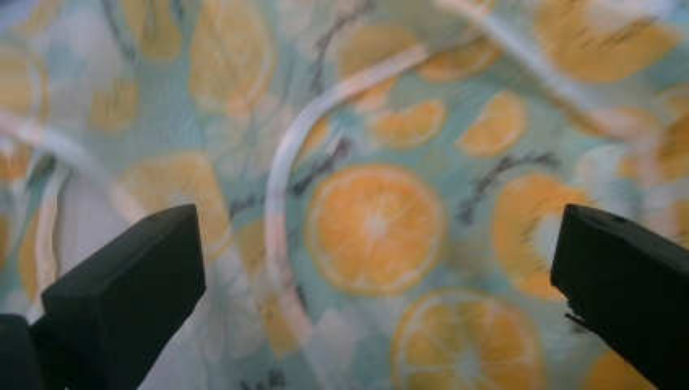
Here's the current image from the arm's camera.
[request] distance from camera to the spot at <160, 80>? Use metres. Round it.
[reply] Estimated at 0.16 metres.
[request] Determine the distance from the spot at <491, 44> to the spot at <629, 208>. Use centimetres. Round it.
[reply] The distance is about 9 centimetres.
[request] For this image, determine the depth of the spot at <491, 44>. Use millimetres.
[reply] Approximately 163 millimetres.
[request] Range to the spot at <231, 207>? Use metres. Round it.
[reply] 0.14 metres, roughly.
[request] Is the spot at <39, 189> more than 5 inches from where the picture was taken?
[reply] Yes.
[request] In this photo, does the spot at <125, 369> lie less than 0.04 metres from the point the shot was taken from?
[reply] No.
